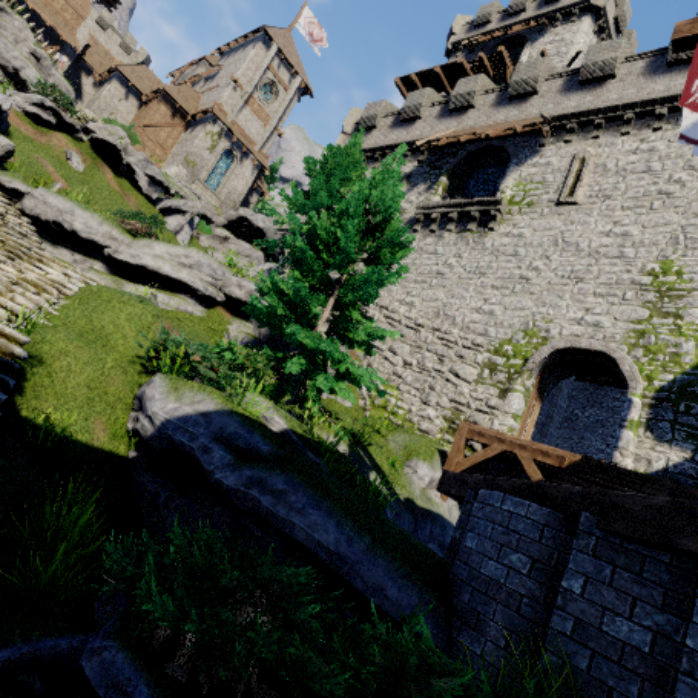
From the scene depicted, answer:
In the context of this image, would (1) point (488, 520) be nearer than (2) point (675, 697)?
No

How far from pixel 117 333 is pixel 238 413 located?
4.01 meters

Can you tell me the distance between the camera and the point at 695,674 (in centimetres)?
419

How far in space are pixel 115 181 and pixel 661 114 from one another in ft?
78.7

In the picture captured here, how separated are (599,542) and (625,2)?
132 feet

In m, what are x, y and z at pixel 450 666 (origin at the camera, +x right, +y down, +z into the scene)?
(0.71, 2.30, 3.86)

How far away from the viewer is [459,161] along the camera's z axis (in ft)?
77.9

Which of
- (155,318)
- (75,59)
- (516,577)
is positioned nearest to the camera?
(516,577)

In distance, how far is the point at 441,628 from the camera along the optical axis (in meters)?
5.92

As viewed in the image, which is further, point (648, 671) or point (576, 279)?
point (576, 279)

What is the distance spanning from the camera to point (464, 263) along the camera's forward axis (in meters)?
20.7

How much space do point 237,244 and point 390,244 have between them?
23654 millimetres

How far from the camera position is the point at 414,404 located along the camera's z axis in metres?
18.0

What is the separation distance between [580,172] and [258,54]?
3079 centimetres

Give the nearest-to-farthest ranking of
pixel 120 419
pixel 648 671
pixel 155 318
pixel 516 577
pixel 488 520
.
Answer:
1. pixel 648 671
2. pixel 516 577
3. pixel 488 520
4. pixel 120 419
5. pixel 155 318

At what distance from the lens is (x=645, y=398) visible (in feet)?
49.6

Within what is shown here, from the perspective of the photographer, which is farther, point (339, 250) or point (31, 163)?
point (31, 163)

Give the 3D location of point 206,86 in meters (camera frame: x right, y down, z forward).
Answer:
(-12.58, -23.10, 40.54)

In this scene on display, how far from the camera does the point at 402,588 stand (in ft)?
19.9

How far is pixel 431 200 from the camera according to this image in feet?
76.1

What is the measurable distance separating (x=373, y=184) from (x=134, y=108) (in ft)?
113

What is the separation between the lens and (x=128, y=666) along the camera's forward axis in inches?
143

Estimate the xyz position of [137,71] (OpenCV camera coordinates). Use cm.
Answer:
(-1751, -2298, 3738)
